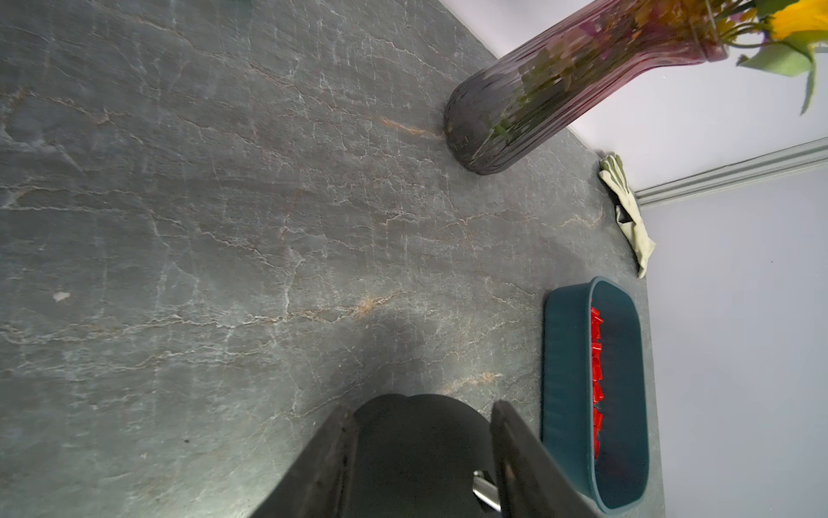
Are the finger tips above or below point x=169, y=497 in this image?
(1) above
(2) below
(1) above

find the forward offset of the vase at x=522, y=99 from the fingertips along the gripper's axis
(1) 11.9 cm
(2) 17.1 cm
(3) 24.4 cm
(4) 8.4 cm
(3) 24.4 cm

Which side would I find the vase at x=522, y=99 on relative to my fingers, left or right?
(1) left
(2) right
(2) right

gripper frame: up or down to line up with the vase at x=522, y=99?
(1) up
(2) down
(1) up

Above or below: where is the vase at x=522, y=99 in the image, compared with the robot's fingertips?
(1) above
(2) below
(1) above

